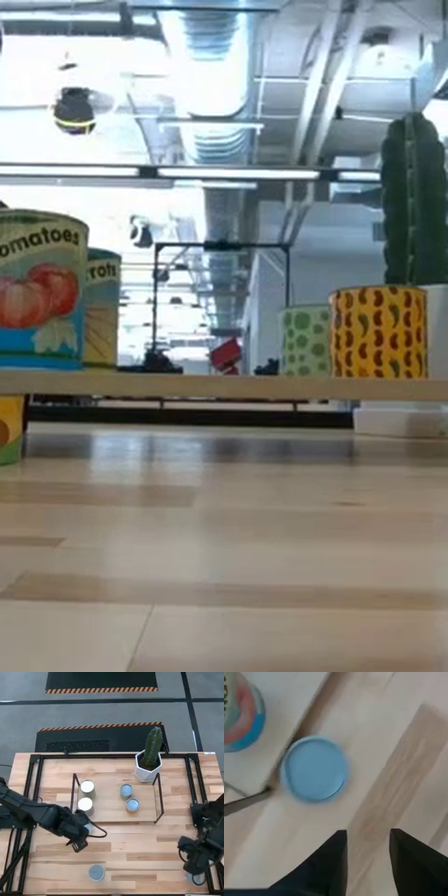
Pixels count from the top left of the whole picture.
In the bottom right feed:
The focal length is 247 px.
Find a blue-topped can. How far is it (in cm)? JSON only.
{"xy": [315, 768], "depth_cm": 24.4}
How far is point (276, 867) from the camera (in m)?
0.277
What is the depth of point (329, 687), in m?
0.261
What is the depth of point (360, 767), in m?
0.271
